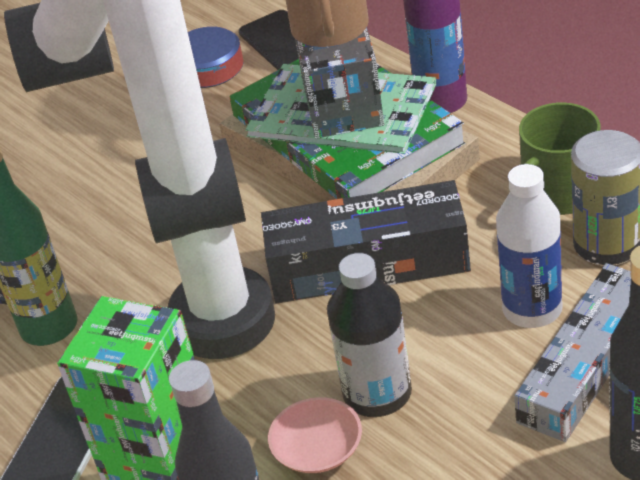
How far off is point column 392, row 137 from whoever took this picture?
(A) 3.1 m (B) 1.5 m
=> (B)
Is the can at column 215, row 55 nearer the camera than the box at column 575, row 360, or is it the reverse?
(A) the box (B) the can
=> (A)
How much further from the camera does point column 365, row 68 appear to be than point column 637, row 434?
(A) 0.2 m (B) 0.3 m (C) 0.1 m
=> (B)
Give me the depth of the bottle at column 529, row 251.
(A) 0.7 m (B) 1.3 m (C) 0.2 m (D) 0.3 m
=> (B)
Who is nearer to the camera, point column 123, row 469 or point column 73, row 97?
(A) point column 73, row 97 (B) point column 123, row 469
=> (B)
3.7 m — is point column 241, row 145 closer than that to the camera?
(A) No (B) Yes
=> (B)
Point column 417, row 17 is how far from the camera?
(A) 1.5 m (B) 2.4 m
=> (A)
